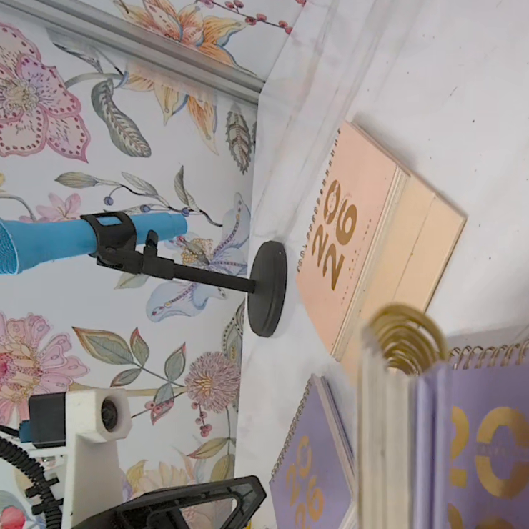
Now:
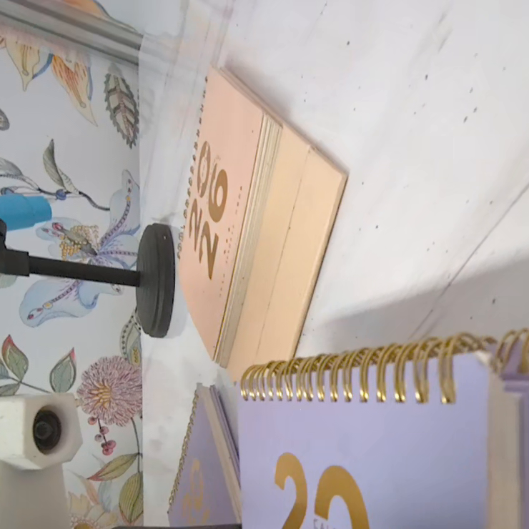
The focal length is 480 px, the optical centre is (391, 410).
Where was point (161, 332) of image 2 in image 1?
[269, 332]
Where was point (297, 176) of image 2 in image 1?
[422, 216]
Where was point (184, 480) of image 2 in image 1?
[289, 454]
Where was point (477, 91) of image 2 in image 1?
out of view
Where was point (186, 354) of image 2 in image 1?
[294, 351]
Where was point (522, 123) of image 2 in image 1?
out of view
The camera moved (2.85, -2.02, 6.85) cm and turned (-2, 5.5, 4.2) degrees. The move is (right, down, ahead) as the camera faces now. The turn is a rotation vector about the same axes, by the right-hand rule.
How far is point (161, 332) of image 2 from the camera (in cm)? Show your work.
In image 1: (269, 332)
Lens distortion: small, but non-square pixels can throw off triangulation
Depth by eye ~ 50.4 cm
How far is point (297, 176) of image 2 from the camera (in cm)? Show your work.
In image 1: (422, 216)
Lens distortion: small, but non-square pixels can throw off triangulation
Depth by eye ~ 24.0 cm
